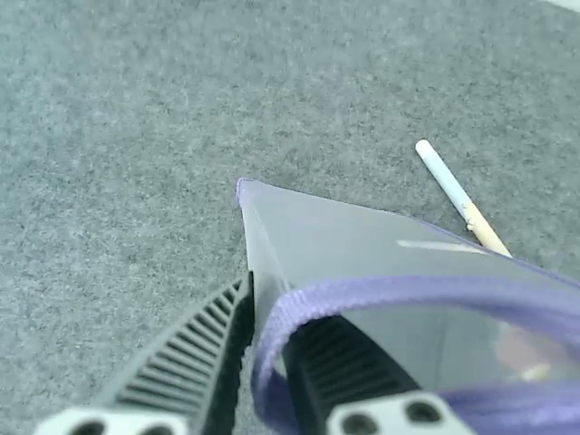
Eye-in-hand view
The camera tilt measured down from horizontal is 68°.
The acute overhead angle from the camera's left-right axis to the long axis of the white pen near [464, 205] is 61°.
